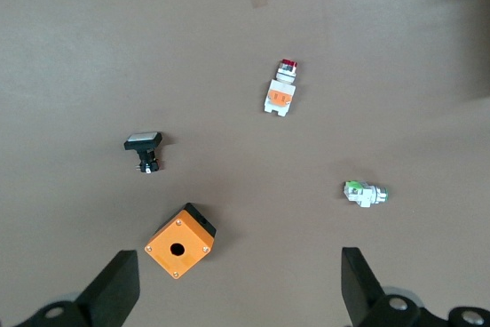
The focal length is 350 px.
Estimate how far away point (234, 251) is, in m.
0.59
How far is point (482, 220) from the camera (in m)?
0.57
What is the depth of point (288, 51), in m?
0.52
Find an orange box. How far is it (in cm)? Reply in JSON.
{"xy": [183, 242], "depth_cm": 51.4}
